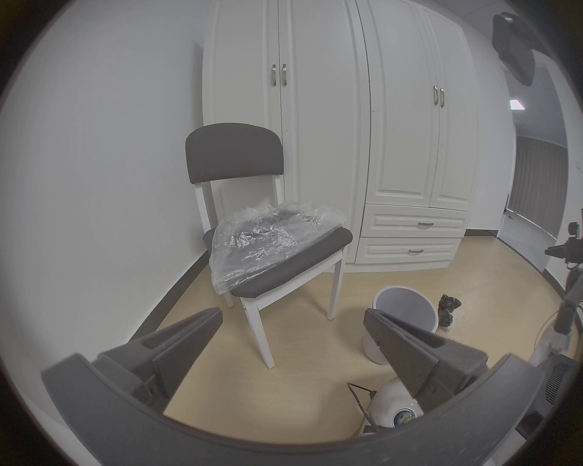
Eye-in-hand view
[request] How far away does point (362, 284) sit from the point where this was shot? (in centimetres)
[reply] That's 84.0 centimetres.
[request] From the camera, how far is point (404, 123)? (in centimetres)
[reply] The camera is 53.9 centimetres from point (404, 123).
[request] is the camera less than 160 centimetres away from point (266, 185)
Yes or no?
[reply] yes
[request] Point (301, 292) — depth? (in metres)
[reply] 0.819 metres from the camera.
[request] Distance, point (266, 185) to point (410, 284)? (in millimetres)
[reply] Roughly 1002 millimetres.
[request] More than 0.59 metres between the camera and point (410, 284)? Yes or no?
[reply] yes
